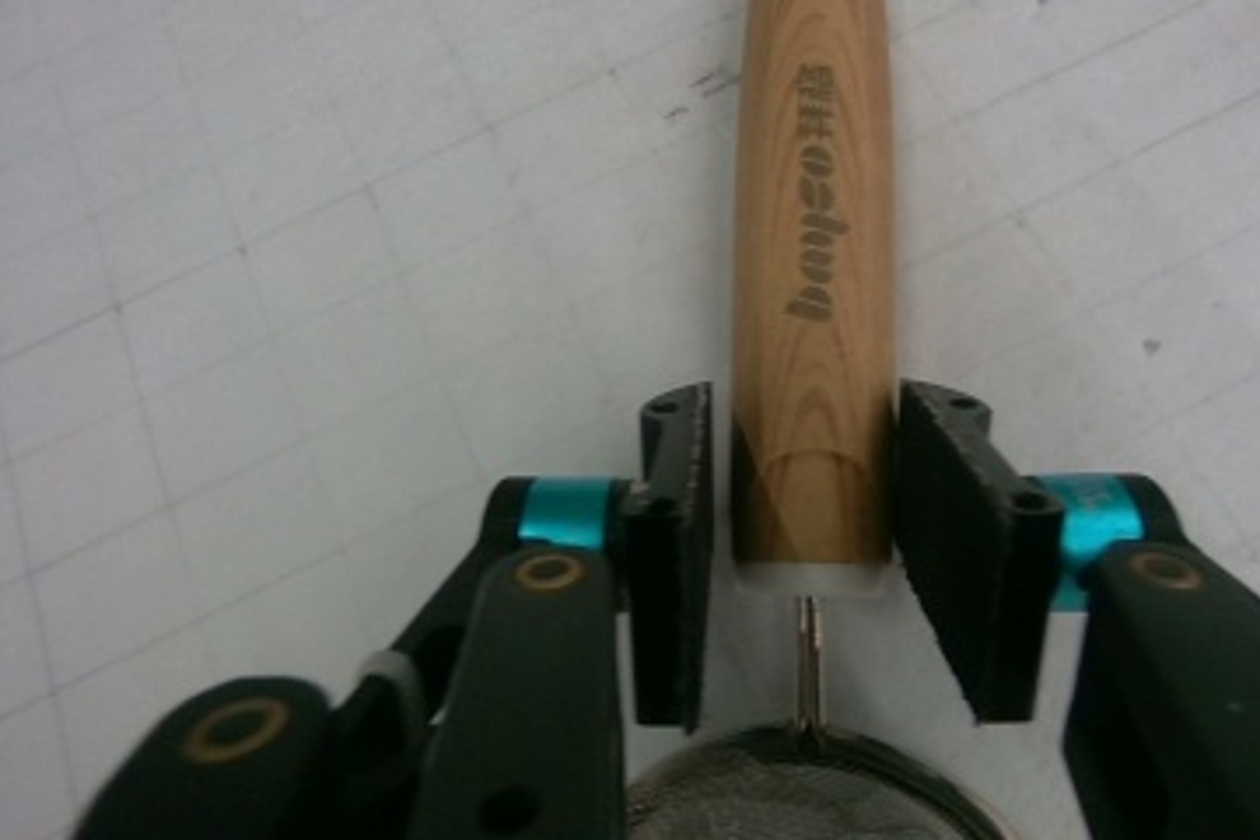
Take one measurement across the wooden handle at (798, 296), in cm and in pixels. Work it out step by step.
Actual size ≈ 1.8 cm
Opposite edges: (735, 295), (889, 298)
Size in pixels = √((889 - 735)² + (298 - 295)²) = 154 px
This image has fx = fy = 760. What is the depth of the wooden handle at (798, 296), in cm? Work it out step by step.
Distance = focal length × actual size / size in pixels = 760 × 1.8 / 154 = 8.9 cm
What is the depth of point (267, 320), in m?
0.124
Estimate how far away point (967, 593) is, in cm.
7.1
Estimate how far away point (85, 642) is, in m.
0.112
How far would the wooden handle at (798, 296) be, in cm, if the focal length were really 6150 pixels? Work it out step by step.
Distance = focal length × actual size / size in pixels = 6150 × 1.8 / 154 = 71.9 cm
